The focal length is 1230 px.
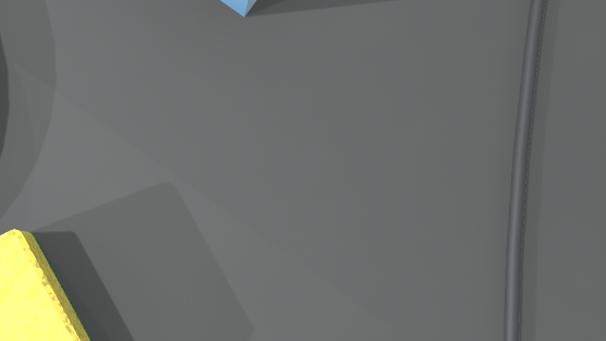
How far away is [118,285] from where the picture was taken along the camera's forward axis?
46.1cm

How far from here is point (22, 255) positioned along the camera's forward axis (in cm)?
42.0

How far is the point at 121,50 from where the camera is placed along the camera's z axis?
1.536 feet

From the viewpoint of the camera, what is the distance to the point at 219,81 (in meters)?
0.471

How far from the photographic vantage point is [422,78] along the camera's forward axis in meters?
0.478

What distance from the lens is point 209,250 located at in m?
0.465

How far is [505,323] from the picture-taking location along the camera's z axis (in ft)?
1.541

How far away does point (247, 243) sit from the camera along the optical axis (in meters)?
0.467

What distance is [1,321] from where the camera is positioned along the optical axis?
0.418 metres
